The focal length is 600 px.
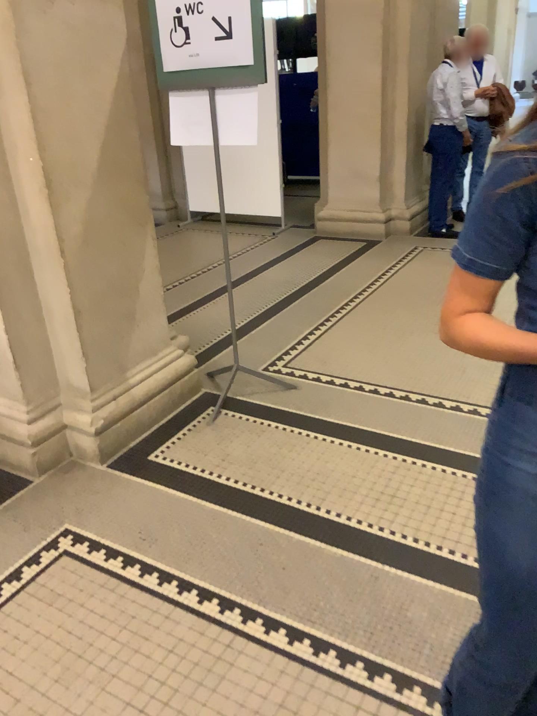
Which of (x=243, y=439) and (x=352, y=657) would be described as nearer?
(x=352, y=657)

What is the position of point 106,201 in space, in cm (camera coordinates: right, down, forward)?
(-66, -63, 243)

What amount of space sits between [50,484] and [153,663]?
104 centimetres

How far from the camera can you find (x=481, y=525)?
3.32 feet

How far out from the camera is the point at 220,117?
251 cm

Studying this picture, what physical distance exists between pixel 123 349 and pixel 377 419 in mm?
1196

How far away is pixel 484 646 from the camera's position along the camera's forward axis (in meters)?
1.08

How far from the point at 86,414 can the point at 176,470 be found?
444 mm

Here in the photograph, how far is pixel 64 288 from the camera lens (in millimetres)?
2334

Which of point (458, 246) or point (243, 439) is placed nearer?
point (458, 246)

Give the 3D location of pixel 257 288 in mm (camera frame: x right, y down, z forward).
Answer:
(-92, -509, 4496)

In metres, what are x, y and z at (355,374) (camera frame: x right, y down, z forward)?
(0.45, 0.10, 3.15)

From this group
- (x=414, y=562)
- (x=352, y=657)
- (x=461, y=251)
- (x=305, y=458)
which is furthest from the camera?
(x=305, y=458)

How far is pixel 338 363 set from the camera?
3287 mm

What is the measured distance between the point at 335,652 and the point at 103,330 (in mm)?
1553

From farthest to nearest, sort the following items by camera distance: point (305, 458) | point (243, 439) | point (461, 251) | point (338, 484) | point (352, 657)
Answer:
point (243, 439), point (305, 458), point (338, 484), point (352, 657), point (461, 251)

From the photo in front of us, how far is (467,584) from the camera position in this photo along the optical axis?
5.94 feet

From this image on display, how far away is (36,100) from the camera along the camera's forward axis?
2074 mm

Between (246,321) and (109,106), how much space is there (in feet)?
5.91

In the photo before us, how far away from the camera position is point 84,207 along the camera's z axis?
7.63 feet

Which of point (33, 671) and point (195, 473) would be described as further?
point (195, 473)

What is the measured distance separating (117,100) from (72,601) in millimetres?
1856

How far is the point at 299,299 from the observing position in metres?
4.25
